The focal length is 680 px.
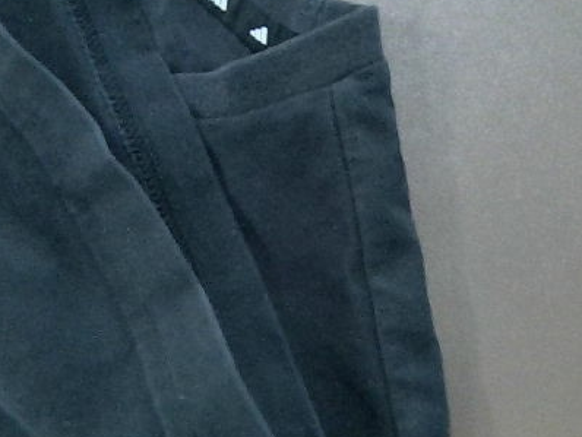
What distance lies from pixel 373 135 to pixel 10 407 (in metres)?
0.12

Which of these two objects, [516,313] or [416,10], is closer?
[516,313]

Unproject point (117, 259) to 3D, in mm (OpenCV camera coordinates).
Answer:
(-48, 11, 186)

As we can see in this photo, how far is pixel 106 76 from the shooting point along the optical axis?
203 millimetres

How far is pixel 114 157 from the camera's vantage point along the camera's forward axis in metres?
0.19

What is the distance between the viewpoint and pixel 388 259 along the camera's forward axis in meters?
0.18

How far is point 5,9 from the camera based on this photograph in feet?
0.71

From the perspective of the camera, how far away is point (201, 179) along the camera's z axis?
0.638 feet

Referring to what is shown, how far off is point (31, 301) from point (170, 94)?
0.235 feet

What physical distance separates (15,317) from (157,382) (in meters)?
0.04

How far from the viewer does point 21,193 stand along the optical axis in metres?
0.20

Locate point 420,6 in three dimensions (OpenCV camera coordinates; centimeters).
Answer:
(3.7, -6.1, 19.6)

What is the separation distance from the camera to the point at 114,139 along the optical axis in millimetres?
196

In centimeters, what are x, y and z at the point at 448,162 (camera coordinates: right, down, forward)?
(4.3, -1.5, 18.5)

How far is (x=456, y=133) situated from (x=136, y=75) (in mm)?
96

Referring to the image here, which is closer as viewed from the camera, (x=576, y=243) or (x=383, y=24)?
(x=576, y=243)

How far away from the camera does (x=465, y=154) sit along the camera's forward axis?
7.28 inches

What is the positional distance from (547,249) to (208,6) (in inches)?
4.81

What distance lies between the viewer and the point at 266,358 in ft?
0.58

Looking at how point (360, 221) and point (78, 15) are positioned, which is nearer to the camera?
point (360, 221)

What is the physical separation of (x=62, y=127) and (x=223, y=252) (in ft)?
0.20
